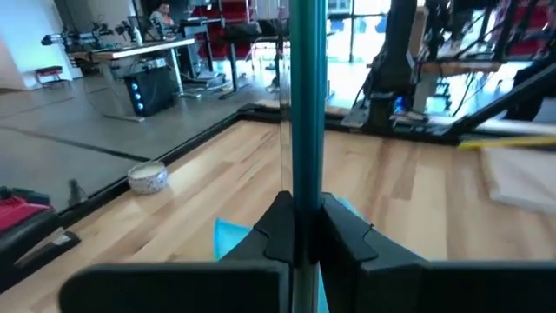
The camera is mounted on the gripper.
Answer this for the image: the spot at column 437, row 77 closer to the camera than the spot at column 38, row 176?
A. No
B. Yes
B. Yes
Answer this for the image: the spot at column 231, row 129 closer to the camera than the spot at column 254, row 219?
A. No
B. Yes
A. No
Answer this for the image: the spot at column 135, row 134 closer to the camera than the spot at column 87, row 163?
A. No
B. Yes
A. No
How far is the spot at column 71, row 155 from me, looking through this camera?
A. 2.74 m
B. 0.46 m
C. 1.51 m
D. 0.84 m
A. 2.74 m
